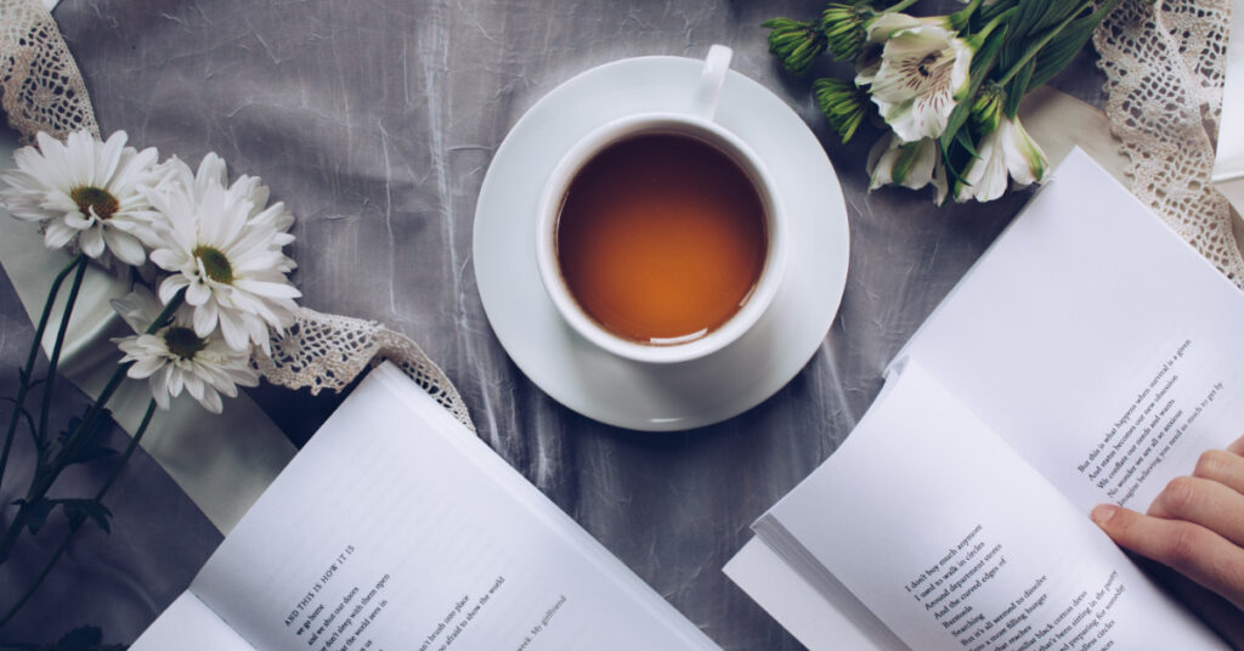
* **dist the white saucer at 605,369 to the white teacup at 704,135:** 3.9 inches
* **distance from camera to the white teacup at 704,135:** 12.0 inches
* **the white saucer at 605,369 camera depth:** 13.2 inches
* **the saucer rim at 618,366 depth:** 13.1 inches
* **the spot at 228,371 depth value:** 12.7 inches
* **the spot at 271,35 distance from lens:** 14.1 inches
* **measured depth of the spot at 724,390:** 13.1 inches
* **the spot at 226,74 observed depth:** 14.1 inches
